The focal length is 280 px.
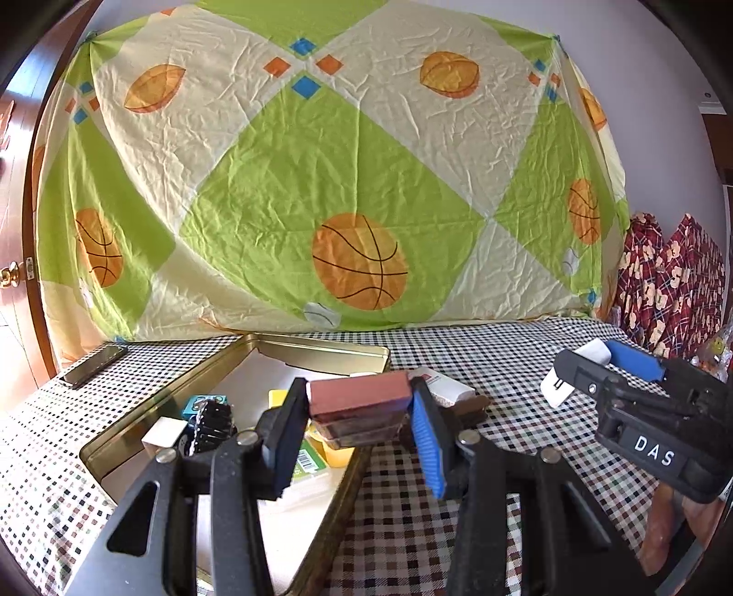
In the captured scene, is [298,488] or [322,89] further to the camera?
[322,89]

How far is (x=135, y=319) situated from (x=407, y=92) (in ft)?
2.095

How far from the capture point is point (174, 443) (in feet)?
0.553

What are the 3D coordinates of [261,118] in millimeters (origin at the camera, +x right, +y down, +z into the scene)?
(-153, -309, 348)

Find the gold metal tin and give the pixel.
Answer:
(320, 350)

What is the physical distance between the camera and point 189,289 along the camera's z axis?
0.429 metres

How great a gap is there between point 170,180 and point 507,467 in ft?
1.733

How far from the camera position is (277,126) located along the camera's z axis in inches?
14.03

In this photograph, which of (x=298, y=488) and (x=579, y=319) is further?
(x=579, y=319)

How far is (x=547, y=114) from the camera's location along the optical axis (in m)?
0.395

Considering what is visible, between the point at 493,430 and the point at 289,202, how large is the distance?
1.330 ft

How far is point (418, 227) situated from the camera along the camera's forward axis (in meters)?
0.436

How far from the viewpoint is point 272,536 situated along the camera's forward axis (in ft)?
0.432

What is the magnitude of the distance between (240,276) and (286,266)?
8.4 centimetres

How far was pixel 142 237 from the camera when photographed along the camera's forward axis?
1.244ft

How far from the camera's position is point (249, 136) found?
353 millimetres

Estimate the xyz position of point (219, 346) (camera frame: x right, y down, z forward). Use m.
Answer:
(-0.242, 0.058, 0.445)

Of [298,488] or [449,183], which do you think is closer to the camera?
[298,488]
